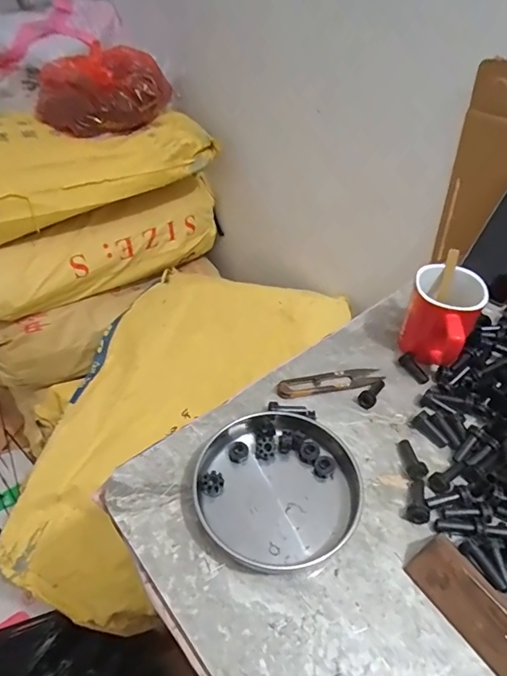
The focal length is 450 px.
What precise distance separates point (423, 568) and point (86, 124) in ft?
3.429

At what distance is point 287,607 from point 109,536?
1.902 feet

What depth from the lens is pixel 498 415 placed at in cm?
44.4

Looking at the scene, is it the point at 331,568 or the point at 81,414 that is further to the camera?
the point at 81,414

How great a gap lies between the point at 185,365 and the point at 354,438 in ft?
1.965

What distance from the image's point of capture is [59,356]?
3.553 ft

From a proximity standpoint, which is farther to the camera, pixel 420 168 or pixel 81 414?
pixel 420 168

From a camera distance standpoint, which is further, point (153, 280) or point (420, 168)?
point (420, 168)

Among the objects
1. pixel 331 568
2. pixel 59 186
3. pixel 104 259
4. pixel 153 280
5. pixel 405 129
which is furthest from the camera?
pixel 405 129

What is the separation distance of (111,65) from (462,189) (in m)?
0.914

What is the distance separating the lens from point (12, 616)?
106.9cm

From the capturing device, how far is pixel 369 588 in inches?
13.98

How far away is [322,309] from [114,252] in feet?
1.674

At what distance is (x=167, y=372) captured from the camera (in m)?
0.988

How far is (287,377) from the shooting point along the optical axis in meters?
0.510

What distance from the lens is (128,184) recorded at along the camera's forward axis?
100.5cm

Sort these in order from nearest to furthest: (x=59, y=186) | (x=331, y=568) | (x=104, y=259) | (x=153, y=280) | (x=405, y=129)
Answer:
(x=331, y=568), (x=59, y=186), (x=104, y=259), (x=153, y=280), (x=405, y=129)

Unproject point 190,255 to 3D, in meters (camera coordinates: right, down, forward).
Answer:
(-0.176, -0.231, 1.274)

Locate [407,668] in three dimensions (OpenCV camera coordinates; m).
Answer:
(0.108, 0.232, 0.318)

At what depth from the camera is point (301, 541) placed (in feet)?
1.246

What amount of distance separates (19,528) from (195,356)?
0.480 metres

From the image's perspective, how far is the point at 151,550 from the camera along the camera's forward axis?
376mm

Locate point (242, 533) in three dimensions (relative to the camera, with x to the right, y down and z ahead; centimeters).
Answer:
(-0.9, 16.6, 38.6)
